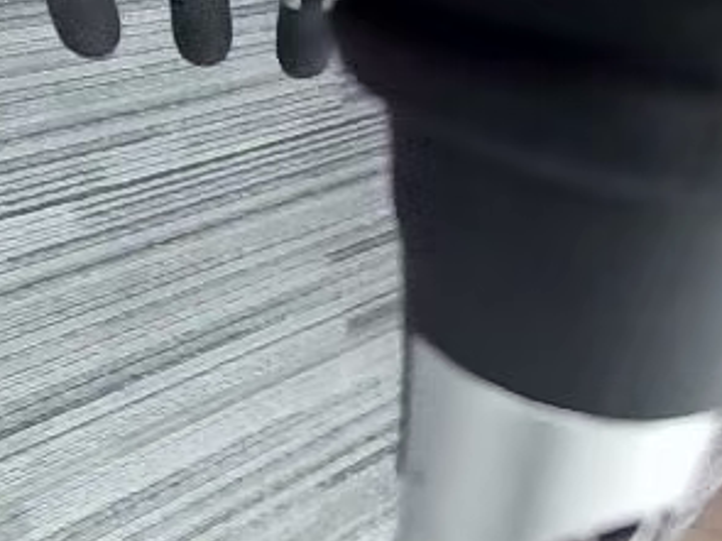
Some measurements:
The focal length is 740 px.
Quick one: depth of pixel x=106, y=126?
about 576 mm

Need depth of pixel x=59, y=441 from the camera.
about 575 mm

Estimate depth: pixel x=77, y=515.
about 586 mm

